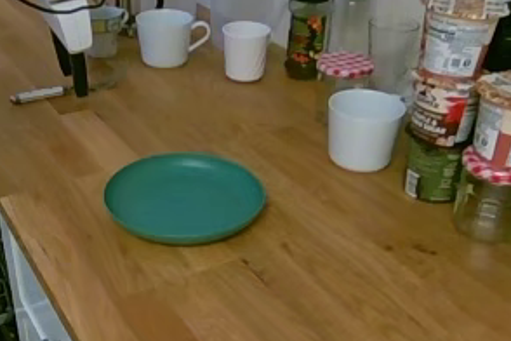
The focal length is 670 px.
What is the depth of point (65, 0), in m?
0.961
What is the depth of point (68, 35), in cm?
97.2
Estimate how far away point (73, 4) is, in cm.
96.1
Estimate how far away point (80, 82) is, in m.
1.072
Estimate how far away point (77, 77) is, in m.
1.063
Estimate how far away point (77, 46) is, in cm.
98.4
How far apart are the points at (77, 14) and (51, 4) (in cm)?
3.9
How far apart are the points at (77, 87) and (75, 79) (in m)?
0.017
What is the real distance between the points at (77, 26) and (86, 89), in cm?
13.4
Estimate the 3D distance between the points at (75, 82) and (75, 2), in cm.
14.3
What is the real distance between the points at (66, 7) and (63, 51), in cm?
17.7
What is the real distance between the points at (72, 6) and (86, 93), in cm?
16.5
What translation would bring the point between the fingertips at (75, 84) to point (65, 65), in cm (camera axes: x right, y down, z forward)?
-2.0, -3.6, 1.7
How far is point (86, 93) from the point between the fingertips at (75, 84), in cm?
4.8
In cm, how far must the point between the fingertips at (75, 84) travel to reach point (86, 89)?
5.1
